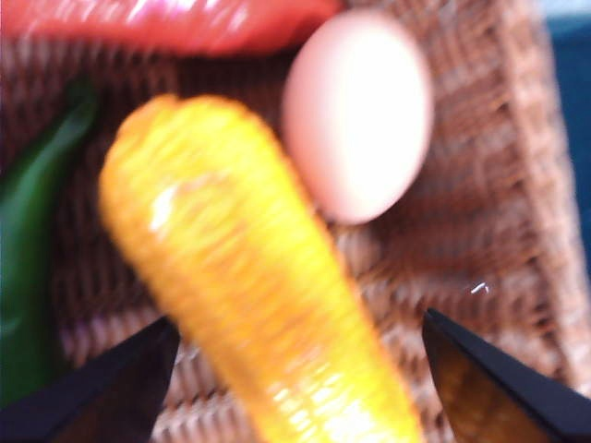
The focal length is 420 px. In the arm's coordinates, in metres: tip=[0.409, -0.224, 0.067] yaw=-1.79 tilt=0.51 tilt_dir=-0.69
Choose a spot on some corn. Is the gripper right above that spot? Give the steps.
Corn: pixel (248, 305)
Where the gripper would land: (305, 322)
Offset right in the picture ≈ -0.019 m
Offset up in the picture ≈ 0.007 m
Picture right, in the arm's axes = (cos(yaw), sin(yaw)) = (cos(-1.79), sin(-1.79)) = (-0.217, -0.976)
Picture up, in the arm's axes = (-sin(yaw), cos(yaw)) = (0.976, -0.217)
Move = offset right * picture right + offset up * picture up = -0.019 * (-0.217, -0.976) + 0.007 * (0.976, -0.217) = (0.011, 0.017) m
Goal = tip + move = (0.409, -0.224) + (0.011, 0.017) = (0.420, -0.207) m
Length of the move = sqrt(0.011^2 + 0.017^2) = 0.02025 m
Lined up (within 0.02 m)? 0.02025 >= 0.02, so no
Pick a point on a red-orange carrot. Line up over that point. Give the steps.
Red-orange carrot: pixel (174, 23)
Where the gripper would land: (305, 322)
Offset right in the picture ≈ -0.038 m
Offset up in the picture ≈ 0.084 m
Picture right, in the arm's axes = (cos(yaw), sin(yaw)) = (cos(-1.79), sin(-1.79)) = (-0.217, -0.976)
Picture up, in the arm's axes = (-sin(yaw), cos(yaw)) = (0.976, -0.217)
Move = offset right * picture right + offset up * picture up = -0.038 * (-0.217, -0.976) + 0.084 * (0.976, -0.217) = (0.090, 0.019) m
Goal = tip + move = (0.409, -0.224) + (0.090, 0.019) = (0.499, -0.205) m
Length of the move = sqrt(0.090^2 + 0.019^2) = 0.092 m
Already lined up (within 0.02 m)? 0.092 >= 0.02, so no
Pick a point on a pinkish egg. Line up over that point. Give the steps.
Pinkish egg: pixel (358, 116)
Where the gripper would land: (305, 322)
Offset right in the picture ≈ 0.012 m
Offset up in the picture ≈ 0.059 m
Picture right, in the arm's axes = (cos(yaw), sin(yaw)) = (cos(-1.79), sin(-1.79)) = (-0.217, -0.976)
Picture up, in the arm's axes = (-sin(yaw), cos(yaw)) = (0.976, -0.217)
Move = offset right * picture right + offset up * picture up = 0.012 * (-0.217, -0.976) + 0.059 * (0.976, -0.217) = (0.055, -0.025) m
Goal = tip + move = (0.409, -0.224) + (0.055, -0.025) = (0.464, -0.249) m
Length of the move = sqrt(0.055^2 + (-0.025)^2) = 0.060 m
Already lined up (within 0.02 m)? 0.060 >= 0.02, so no
